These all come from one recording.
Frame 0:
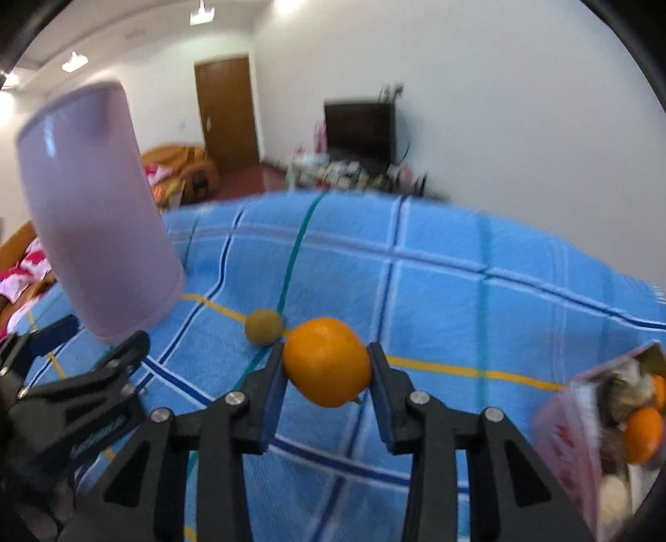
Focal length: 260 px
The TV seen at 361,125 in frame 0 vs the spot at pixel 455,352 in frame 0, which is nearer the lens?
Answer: The spot at pixel 455,352 in frame 0.
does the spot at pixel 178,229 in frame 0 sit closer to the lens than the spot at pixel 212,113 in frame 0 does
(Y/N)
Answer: Y.
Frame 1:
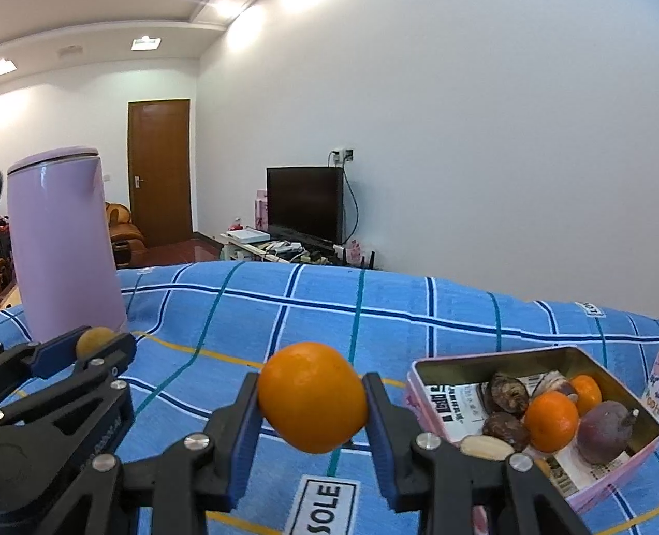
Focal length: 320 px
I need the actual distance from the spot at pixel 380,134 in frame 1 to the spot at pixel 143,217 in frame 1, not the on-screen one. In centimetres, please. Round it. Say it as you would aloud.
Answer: Three hundred fifty-seven centimetres.
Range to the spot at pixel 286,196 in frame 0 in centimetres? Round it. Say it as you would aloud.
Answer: Twenty-four centimetres.
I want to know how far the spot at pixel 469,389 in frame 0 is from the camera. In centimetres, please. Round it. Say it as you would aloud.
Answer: Thirteen centimetres.
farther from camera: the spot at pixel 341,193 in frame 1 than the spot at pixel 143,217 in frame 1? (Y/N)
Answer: N.
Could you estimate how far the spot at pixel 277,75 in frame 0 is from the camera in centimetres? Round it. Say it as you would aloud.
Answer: Two hundred forty-three centimetres.
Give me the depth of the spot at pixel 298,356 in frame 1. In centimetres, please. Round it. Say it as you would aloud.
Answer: Ten centimetres.
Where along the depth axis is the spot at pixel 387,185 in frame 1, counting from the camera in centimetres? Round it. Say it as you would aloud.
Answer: One hundred sixty-one centimetres.
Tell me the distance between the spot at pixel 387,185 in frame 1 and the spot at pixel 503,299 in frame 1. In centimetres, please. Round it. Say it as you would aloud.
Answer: One hundred thirty-seven centimetres.
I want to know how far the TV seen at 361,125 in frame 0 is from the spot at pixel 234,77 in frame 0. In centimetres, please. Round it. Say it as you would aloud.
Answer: Three hundred thirteen centimetres.
